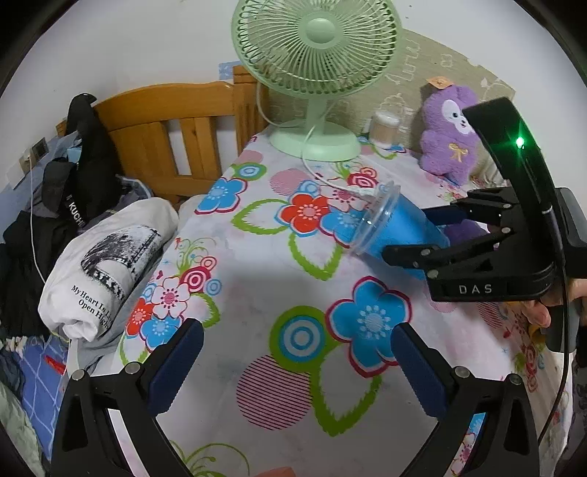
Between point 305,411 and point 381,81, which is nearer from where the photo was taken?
point 305,411

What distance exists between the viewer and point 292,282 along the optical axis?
0.21m

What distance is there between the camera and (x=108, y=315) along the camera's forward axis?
249 millimetres

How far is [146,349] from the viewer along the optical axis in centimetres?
15.3

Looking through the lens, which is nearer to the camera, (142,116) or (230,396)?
(230,396)

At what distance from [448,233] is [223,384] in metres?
0.28

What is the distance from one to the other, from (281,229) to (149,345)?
7.16 inches

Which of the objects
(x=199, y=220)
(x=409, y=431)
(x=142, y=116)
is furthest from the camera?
(x=142, y=116)

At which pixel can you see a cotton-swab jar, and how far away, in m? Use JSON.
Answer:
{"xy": [383, 124], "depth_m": 0.379}

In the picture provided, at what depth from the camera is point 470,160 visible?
324 millimetres

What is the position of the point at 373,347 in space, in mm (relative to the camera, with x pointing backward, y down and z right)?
(-174, 78, 67)

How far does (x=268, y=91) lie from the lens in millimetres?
403

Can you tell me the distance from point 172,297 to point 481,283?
239 millimetres

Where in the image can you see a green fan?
(315, 55)

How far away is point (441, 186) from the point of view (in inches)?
13.84

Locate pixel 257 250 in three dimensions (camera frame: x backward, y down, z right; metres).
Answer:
(-0.229, -0.005, -0.039)

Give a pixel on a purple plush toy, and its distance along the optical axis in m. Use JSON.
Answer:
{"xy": [451, 136], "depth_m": 0.309}

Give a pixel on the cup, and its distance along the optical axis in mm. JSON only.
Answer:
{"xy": [393, 227], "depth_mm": 177}

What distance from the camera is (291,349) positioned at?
0.17 m

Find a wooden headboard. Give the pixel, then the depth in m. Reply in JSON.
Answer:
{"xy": [165, 121], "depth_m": 0.467}

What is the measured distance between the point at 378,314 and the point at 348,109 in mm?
438

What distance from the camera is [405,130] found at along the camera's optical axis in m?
0.41
